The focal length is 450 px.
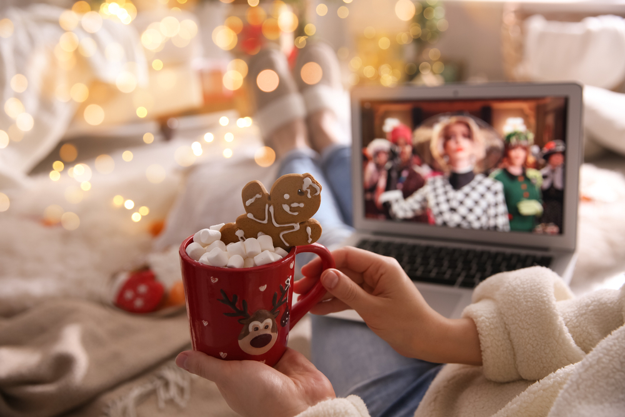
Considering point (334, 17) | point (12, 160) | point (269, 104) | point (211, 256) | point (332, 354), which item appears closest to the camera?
point (211, 256)

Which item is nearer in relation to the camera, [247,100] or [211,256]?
[211,256]

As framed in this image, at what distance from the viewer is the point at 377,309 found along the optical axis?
0.47 metres

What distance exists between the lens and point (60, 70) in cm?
206

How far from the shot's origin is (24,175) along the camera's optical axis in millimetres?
2088

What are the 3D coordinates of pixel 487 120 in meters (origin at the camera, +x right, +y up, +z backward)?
(0.30, 0.15, -0.78)

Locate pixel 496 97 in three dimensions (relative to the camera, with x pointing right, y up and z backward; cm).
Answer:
(31, 19, -77)

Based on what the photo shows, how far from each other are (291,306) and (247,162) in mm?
1140

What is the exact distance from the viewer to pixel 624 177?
1116 millimetres

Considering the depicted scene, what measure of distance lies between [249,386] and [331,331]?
0.86 ft

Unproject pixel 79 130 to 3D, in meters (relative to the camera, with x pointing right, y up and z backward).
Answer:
(-1.18, 0.39, -2.29)

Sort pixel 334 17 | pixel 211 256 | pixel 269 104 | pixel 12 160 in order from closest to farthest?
pixel 211 256, pixel 269 104, pixel 12 160, pixel 334 17

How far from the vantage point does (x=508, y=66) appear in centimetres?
225

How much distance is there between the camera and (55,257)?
1.30m

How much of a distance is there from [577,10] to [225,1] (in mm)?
2025

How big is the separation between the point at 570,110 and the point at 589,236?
1.00 ft

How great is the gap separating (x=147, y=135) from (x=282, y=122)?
157 centimetres

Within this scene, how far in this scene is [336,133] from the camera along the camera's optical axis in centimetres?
153

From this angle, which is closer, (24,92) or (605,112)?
(605,112)

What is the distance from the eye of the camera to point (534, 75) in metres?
1.94

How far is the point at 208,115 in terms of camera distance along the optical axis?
3.37 meters

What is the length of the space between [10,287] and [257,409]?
0.99m

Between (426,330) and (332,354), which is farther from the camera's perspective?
(332,354)
